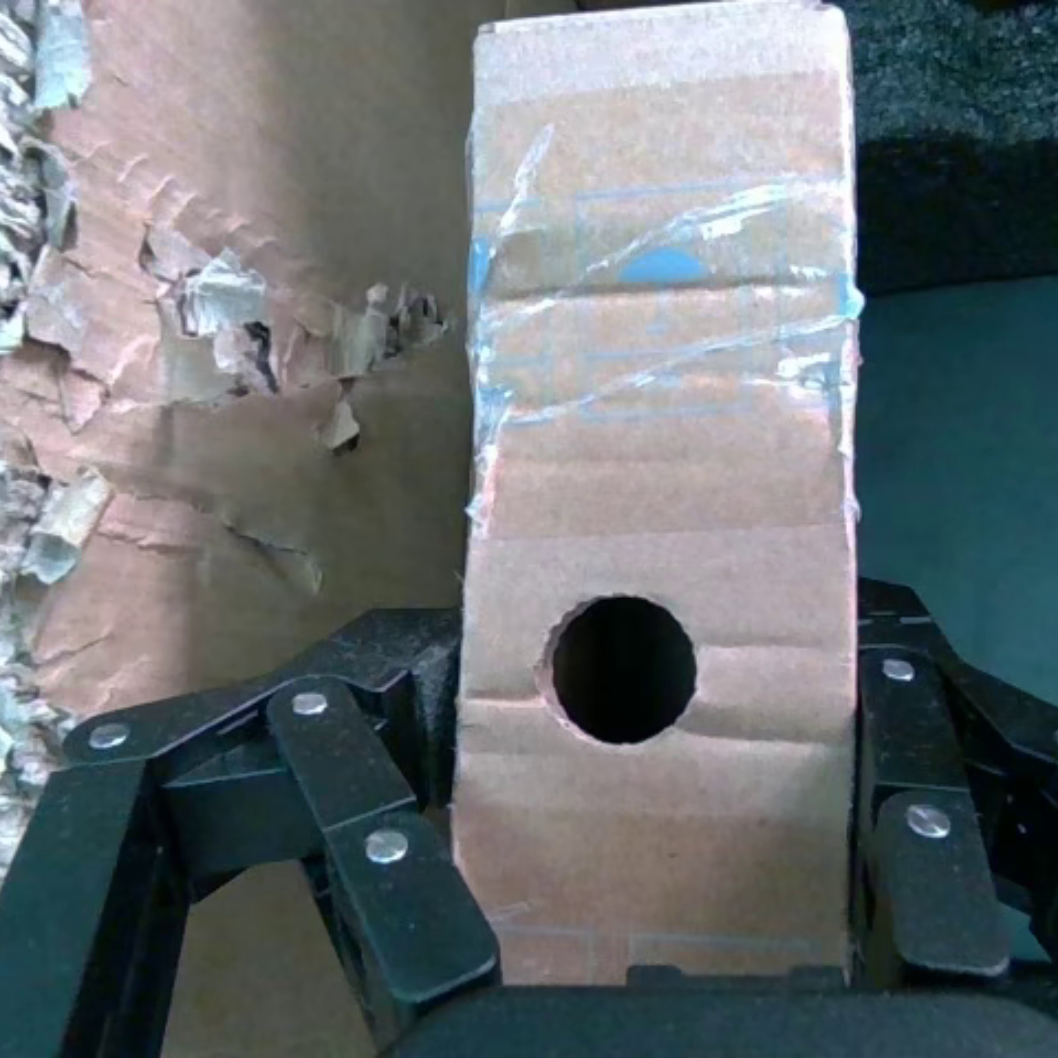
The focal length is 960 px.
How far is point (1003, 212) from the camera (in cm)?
28.9
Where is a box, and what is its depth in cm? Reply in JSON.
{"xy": [684, 430], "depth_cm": 13.0}
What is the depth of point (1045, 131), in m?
0.251
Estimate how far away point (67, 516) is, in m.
0.135
